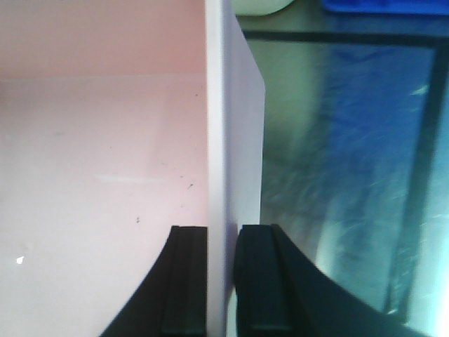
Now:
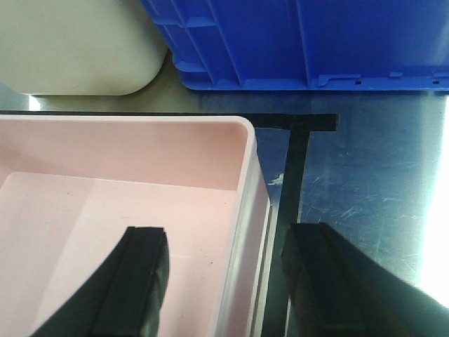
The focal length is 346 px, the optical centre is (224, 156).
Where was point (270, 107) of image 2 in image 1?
[413, 29]
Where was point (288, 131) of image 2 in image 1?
[432, 49]
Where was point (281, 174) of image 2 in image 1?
[425, 85]
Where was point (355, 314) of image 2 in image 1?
on the gripper
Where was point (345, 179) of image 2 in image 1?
out of view
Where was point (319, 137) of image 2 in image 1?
out of view
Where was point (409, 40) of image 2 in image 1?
out of view
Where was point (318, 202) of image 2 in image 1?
out of view
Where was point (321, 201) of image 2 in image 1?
out of view
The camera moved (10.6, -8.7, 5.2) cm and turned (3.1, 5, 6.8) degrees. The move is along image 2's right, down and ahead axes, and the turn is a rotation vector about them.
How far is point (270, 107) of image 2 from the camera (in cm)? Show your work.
In image 1: (413, 29)
Lens distortion: small
Without the rotation = (413, 29) rotated by (-3.1, -5, -6.8) degrees = (358, 36)
Shift in x = 358 − 270 = 88 px
Pixels from centre = 358 − 224 = 134 px
Depth = (focal length × move right − pixels from centre × move ahead) / shift = (346 × 10.6 − 134 × 5.2) / 88 = (3667.6 − 696.8) / 88 = 2970.8 / 88 = 33.8 cm
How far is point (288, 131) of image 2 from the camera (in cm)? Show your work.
In image 1: (432, 49)
Lens distortion: small
Without the rotation = (432, 49) rotated by (-3.1, -5, -6.8) degrees = (378, 53)
Shift in x = 378 − 288 = 90 px
Pixels from centre = 378 − 224 = 154 px
Depth = (focal length × move right − pixels from centre × move ahead) / shift = (346 × 10.6 − 154 × 5.2) / 90 = (3667.6 − 800.8) / 90 = 2866.8 / 90 = 31.9 cm
